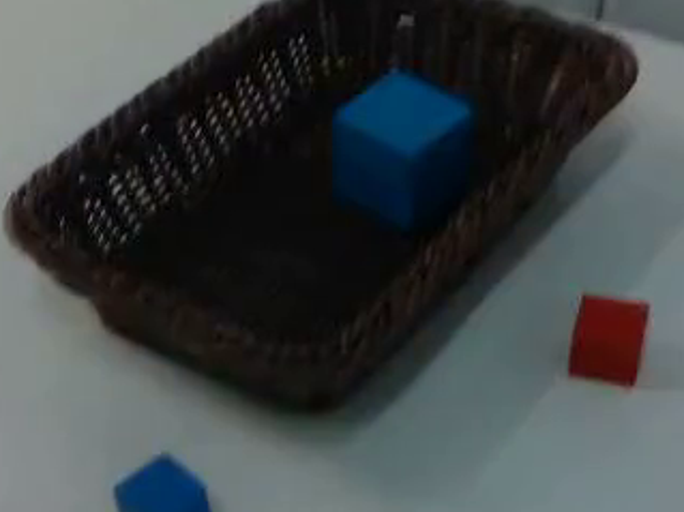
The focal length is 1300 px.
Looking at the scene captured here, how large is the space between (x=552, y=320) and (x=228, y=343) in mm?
172

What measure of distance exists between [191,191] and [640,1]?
331 millimetres

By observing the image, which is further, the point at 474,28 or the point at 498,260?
the point at 474,28

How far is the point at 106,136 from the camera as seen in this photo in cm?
62.9

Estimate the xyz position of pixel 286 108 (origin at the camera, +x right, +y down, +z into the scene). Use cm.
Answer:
(-3.1, -8.1, 72.4)

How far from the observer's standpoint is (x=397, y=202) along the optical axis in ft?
2.125

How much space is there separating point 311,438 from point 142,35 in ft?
1.209

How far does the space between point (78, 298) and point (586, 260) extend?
0.252 m

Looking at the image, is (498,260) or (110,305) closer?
(110,305)

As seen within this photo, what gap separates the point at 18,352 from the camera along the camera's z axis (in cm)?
61.4

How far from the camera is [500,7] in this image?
0.714 meters

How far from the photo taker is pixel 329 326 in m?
0.607

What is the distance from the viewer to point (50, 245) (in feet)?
1.866

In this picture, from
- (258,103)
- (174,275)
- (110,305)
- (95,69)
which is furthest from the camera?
(95,69)

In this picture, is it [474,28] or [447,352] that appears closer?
[447,352]

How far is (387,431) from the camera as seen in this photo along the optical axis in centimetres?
56.8

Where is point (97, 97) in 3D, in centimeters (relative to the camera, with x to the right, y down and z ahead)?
(-14.6, -9.5, 78.3)

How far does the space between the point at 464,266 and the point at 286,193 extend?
0.140 meters

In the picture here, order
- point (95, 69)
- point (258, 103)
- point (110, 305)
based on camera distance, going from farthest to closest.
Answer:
point (95, 69) > point (258, 103) > point (110, 305)

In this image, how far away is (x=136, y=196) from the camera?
0.645 meters

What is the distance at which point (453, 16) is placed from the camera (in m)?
0.725

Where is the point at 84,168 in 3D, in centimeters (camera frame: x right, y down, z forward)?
(-12.2, -4.2, 61.7)

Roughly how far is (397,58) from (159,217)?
18.2 cm
